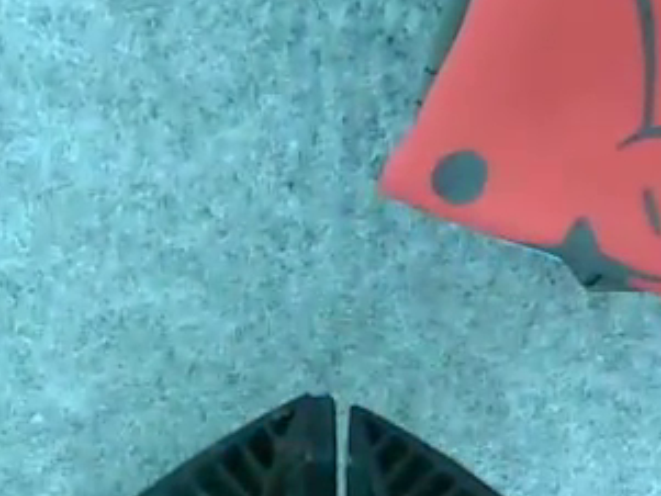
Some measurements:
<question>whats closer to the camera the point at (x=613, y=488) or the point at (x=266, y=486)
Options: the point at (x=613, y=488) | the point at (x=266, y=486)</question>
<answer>the point at (x=266, y=486)</answer>
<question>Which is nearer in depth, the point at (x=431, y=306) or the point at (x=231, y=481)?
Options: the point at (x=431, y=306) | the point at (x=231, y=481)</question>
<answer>the point at (x=231, y=481)</answer>
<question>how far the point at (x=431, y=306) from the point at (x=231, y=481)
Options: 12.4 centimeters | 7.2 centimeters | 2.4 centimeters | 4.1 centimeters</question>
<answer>12.4 centimeters</answer>
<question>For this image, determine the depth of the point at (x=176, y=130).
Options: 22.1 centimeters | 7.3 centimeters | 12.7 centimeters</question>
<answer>22.1 centimeters</answer>
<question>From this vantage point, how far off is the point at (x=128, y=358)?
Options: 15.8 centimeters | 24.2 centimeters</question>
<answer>24.2 centimeters</answer>
